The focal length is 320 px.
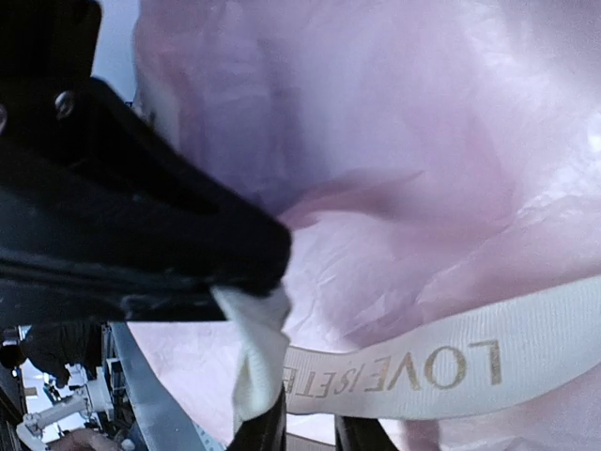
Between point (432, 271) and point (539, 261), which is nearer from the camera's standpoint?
point (539, 261)

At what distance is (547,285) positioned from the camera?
67 millimetres

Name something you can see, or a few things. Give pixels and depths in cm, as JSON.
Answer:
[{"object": "ribbon", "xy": [423, 371], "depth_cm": 6.4}]

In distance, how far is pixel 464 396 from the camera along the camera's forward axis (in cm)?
5.5

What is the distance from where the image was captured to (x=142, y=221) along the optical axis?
0.146ft

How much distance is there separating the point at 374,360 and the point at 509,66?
83 mm

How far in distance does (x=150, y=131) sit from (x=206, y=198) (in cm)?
2.8

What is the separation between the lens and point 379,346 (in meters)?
0.078

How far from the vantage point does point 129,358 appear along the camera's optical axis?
0.554m

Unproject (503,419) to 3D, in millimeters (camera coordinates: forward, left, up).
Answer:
(78, -67, -66)

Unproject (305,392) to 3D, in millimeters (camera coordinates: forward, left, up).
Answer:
(85, 0, -50)

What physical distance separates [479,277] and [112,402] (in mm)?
1081

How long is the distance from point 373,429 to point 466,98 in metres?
0.083

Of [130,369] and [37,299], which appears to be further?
[130,369]

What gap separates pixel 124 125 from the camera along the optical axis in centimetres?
6.3

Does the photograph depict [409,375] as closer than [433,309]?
Yes

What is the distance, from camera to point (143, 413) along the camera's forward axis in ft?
1.727

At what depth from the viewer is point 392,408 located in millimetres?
64
